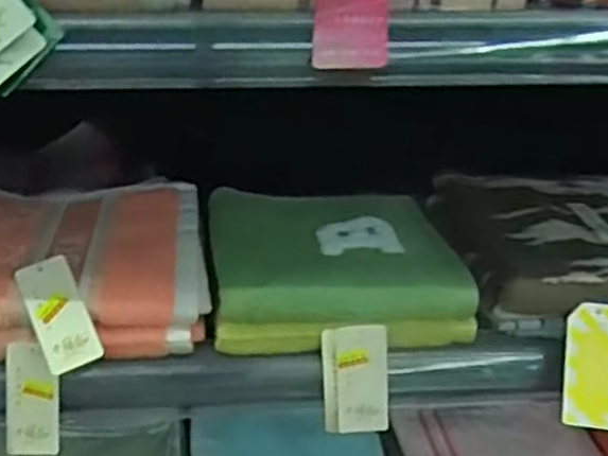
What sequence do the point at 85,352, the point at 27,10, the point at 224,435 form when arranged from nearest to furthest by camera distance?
the point at 27,10
the point at 85,352
the point at 224,435

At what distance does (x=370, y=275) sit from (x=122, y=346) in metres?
0.18

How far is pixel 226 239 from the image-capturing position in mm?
570

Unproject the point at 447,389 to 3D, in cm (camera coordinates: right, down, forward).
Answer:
(10.5, 11.9, 56.5)

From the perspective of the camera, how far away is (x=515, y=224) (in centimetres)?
60.2

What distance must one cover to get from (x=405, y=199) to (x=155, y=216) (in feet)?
0.72

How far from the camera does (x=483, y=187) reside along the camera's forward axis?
628 millimetres

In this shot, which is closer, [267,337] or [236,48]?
[236,48]

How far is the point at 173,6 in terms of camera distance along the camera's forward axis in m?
0.42

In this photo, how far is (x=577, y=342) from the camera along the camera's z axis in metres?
0.54

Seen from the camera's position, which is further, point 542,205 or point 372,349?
point 542,205

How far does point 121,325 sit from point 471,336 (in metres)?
0.25

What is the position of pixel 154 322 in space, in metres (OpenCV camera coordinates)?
(-0.104, 0.066, 0.520)

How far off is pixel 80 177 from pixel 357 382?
362 millimetres

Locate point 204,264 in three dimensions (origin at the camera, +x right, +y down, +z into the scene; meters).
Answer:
(-0.072, 0.027, 0.546)

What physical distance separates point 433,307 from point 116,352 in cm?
22.2

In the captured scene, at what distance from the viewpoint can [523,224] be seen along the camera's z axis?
0.60 m

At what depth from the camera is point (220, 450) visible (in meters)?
0.72

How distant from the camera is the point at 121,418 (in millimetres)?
747

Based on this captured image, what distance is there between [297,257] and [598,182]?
300mm

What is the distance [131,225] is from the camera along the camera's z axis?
1.909 ft

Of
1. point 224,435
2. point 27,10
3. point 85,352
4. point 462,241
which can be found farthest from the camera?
point 224,435

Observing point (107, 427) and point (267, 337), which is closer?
point (267, 337)
